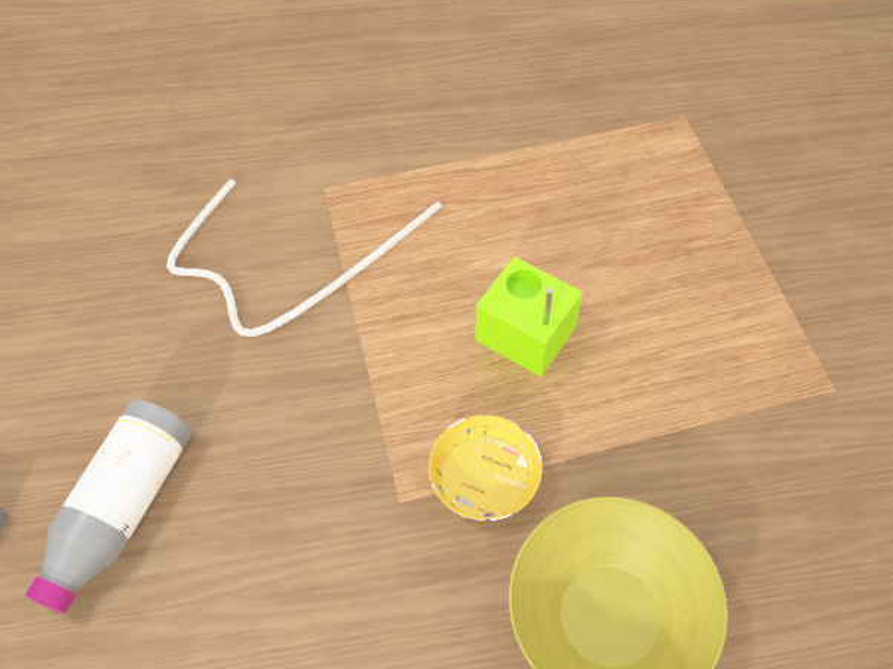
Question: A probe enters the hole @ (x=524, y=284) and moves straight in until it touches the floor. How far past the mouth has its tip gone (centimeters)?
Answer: 1

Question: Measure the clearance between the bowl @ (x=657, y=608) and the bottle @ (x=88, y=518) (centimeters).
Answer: 27

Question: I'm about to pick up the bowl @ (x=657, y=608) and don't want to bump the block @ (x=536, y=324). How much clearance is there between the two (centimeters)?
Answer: 13

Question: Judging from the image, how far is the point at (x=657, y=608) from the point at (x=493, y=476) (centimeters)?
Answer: 15

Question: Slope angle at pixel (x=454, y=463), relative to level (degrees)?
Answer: 1

